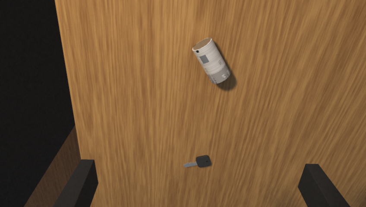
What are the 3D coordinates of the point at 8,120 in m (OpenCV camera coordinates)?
(-0.492, 0.047, 0.751)

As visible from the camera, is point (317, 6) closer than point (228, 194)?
Yes

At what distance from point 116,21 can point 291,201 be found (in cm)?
41.4

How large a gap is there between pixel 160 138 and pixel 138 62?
4.96 inches

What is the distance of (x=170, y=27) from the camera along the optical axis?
12.41 inches

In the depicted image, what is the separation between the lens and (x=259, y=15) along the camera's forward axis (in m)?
0.305

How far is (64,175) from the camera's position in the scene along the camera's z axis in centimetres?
166.0

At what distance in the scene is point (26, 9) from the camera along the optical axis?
2.605 feet

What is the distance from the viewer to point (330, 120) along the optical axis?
1.241 ft

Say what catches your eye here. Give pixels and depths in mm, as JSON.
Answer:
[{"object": "battery", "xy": [211, 60], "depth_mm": 308}, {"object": "key", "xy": [199, 162], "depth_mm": 425}]

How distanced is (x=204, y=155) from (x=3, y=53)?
2.041ft

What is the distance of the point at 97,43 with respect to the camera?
32.9cm

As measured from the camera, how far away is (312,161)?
1.381 ft

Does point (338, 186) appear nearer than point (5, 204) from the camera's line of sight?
Yes

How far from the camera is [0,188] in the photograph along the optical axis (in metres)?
0.744

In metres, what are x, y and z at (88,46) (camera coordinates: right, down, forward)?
(-0.117, -0.070, 0.331)

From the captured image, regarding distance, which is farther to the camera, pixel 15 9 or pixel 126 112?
pixel 15 9

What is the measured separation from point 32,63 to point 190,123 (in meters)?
0.691
